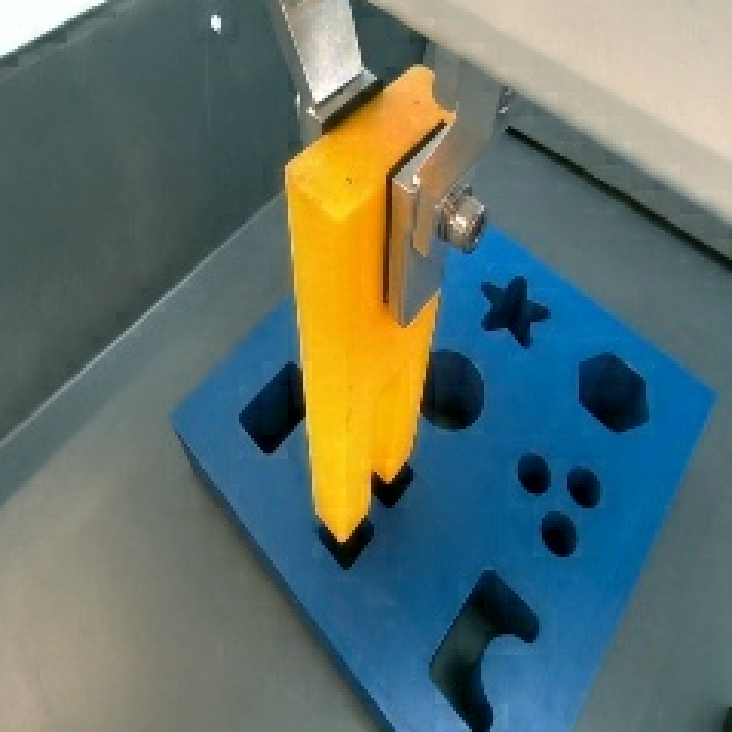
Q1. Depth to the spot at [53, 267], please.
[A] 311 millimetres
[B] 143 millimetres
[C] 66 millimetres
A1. A

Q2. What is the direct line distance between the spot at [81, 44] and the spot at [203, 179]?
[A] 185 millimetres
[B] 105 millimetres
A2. B

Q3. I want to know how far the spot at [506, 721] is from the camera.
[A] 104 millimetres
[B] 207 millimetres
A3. B

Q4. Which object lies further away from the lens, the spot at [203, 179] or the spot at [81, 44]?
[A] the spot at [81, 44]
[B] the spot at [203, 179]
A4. B

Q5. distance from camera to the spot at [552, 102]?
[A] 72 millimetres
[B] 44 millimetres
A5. A

